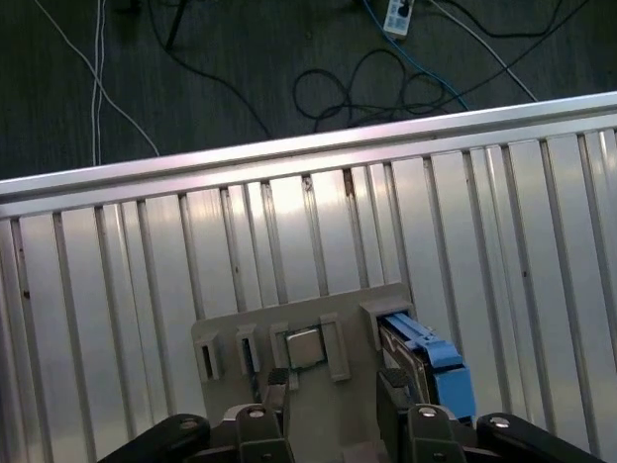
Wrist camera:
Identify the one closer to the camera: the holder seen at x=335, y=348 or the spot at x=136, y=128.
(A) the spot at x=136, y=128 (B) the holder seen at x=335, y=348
(B) the holder seen at x=335, y=348
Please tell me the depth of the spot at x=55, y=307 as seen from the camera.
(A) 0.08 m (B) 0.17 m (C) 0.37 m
(C) 0.37 m
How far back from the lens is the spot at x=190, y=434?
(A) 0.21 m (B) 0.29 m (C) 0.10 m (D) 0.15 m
(C) 0.10 m
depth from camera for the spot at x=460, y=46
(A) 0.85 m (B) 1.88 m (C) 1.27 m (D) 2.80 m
(C) 1.27 m
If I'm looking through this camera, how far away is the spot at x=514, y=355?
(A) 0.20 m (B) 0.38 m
(B) 0.38 m
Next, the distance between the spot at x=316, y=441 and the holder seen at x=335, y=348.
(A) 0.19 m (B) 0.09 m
(B) 0.09 m
